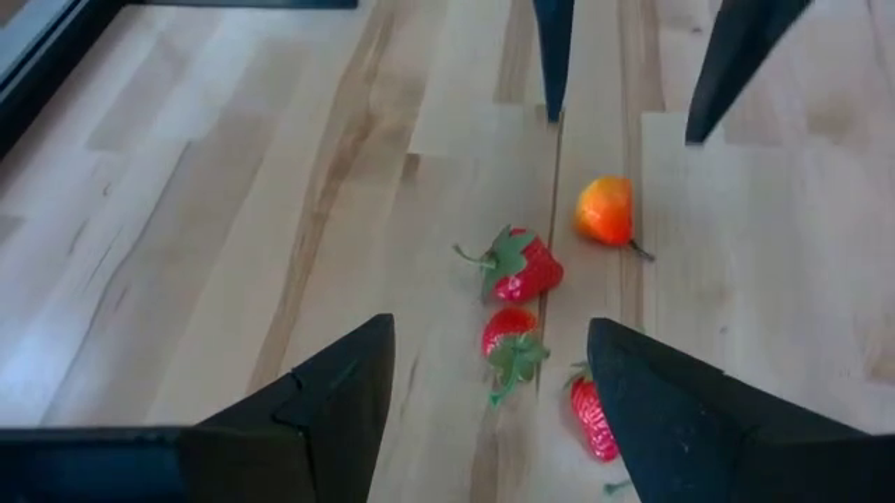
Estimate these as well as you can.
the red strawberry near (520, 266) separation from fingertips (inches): 3.3
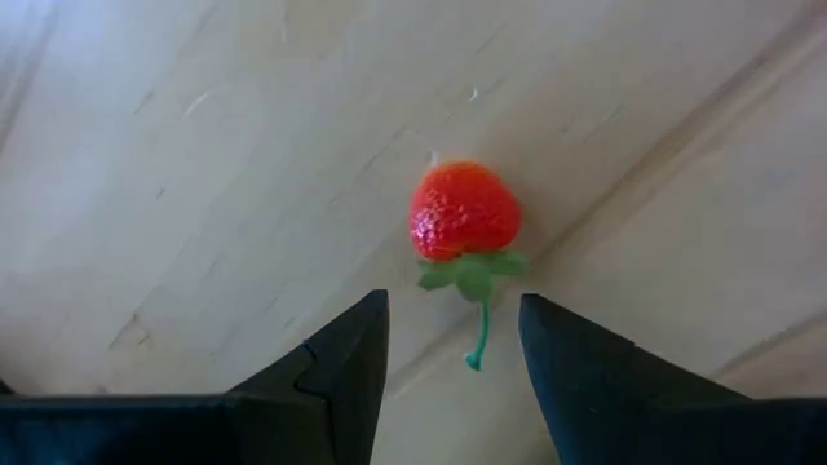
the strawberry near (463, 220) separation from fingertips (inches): 1.0
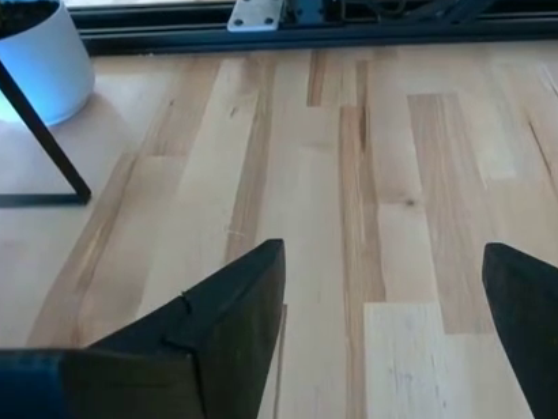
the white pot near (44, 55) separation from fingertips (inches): 13.6
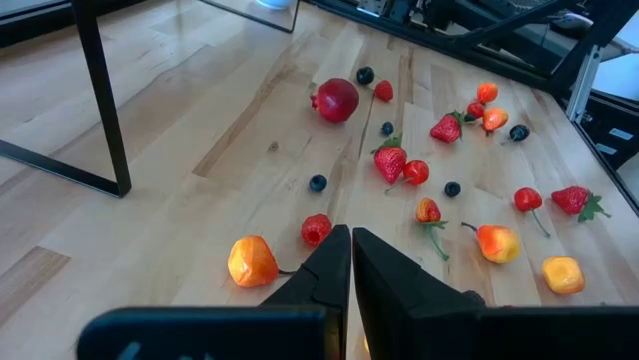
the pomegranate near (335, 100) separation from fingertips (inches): 10.8
